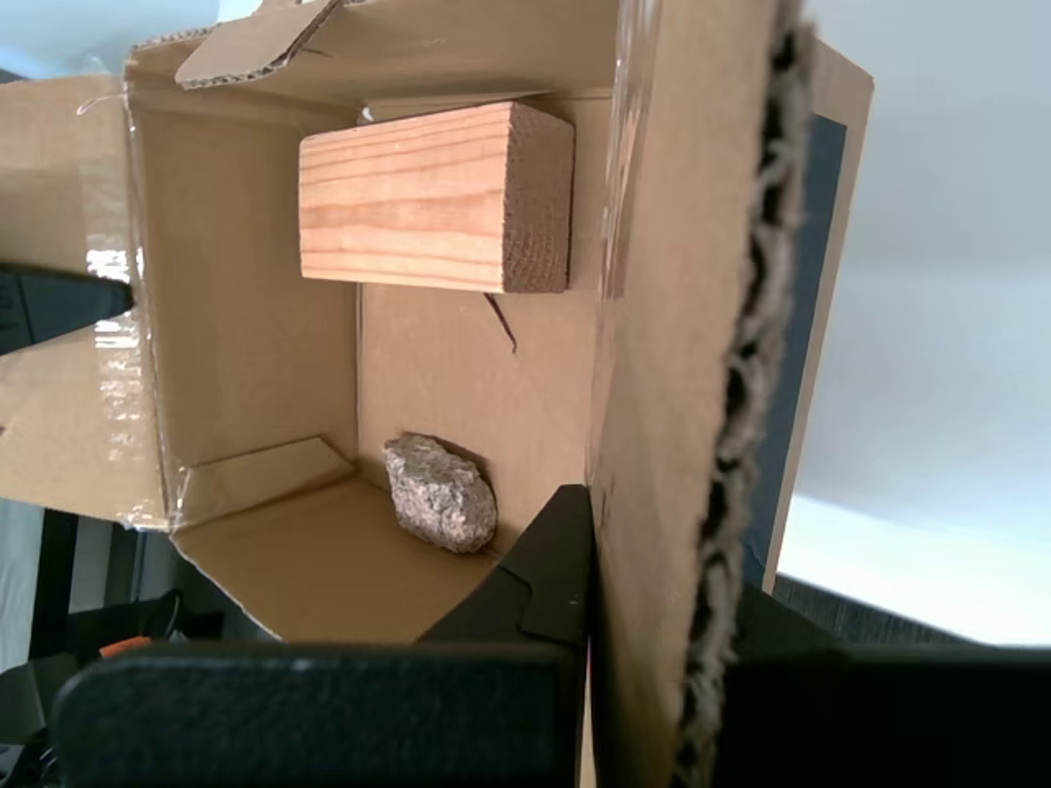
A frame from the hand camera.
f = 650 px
Input: Any idea how wide the wooden block is, in inches? Roughly is fine.
Output: Edge to edge, the wooden block spans 2 in.
Input: From the camera's point of view, is the wooden block or the rock farther away?
Output: When the rock and the wooden block are compared by camera distance, the farther is the rock.
